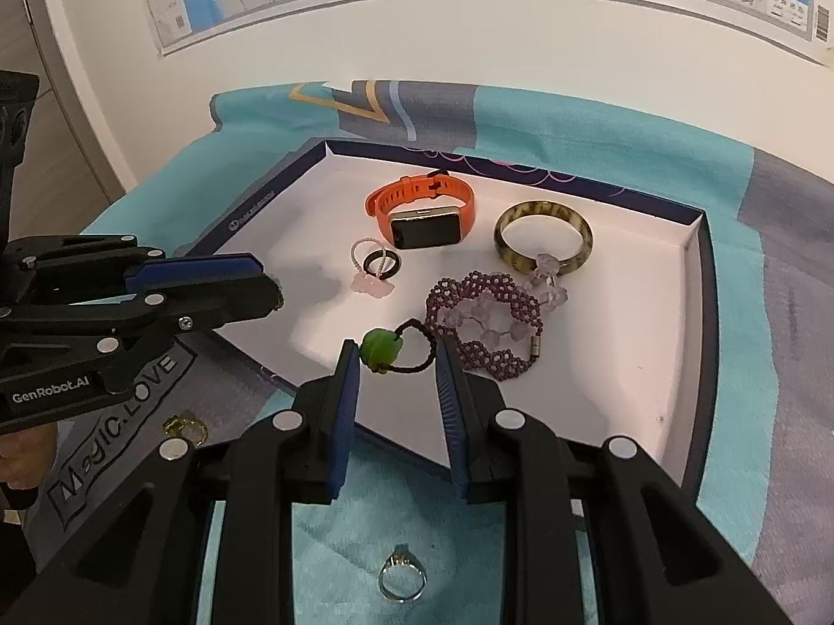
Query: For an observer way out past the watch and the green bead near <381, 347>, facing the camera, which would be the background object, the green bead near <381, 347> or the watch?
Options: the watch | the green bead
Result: the green bead
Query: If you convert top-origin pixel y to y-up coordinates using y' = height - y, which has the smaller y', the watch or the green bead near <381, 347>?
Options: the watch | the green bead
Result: the green bead
